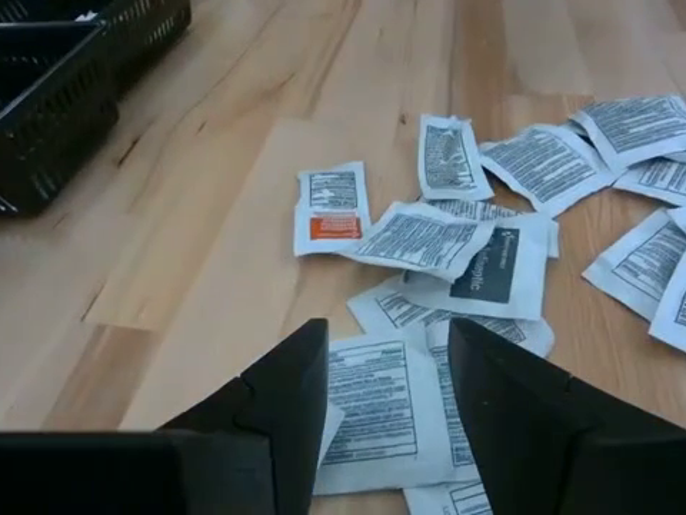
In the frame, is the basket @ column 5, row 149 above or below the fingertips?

Above.

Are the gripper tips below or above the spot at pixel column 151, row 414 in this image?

Above.

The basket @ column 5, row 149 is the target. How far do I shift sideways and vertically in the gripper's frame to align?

Left 156 mm and up 34 mm.

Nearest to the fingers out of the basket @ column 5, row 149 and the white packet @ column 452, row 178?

The white packet.

